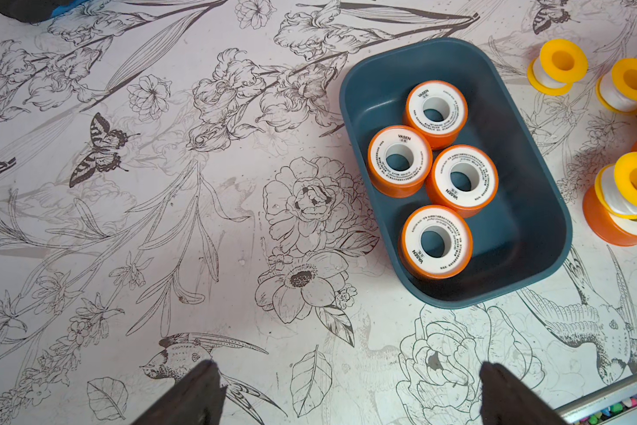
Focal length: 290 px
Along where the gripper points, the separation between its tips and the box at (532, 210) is twenty centimetres.
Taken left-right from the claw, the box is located eighteen centimetres to the right.
